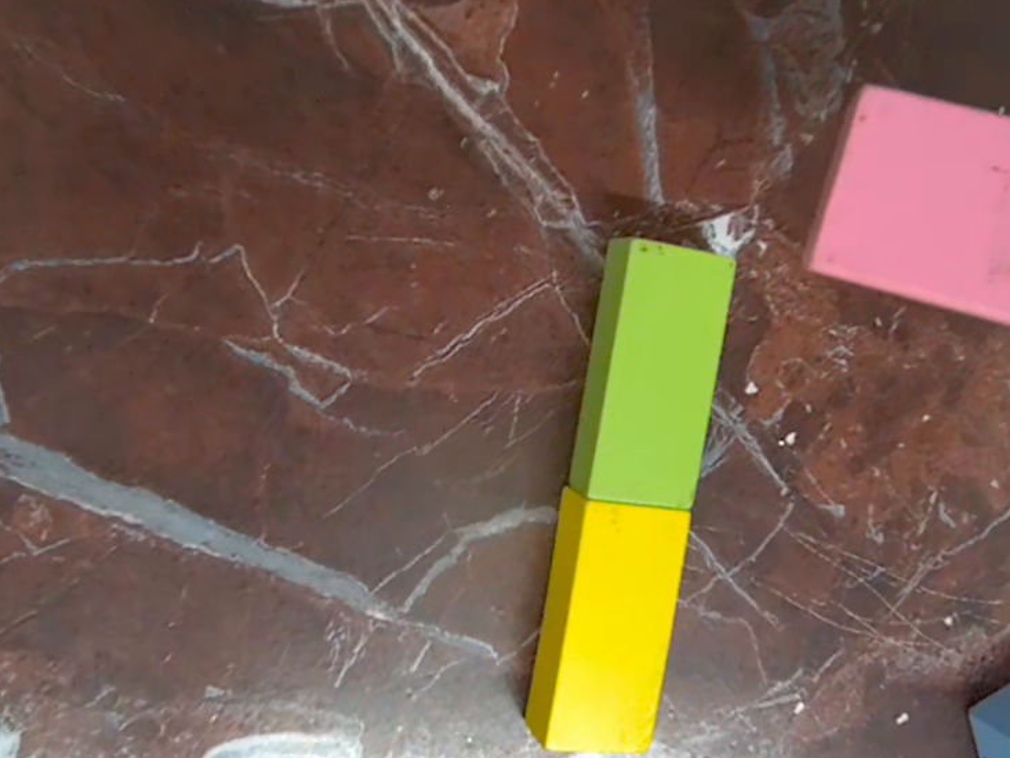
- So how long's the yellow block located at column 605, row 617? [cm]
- 4.9cm
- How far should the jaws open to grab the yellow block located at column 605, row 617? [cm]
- 2.8cm
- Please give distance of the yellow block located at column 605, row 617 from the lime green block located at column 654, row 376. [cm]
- 4.8cm
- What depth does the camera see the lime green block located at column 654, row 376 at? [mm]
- 188mm
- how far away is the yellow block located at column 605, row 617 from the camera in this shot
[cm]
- 19.1cm
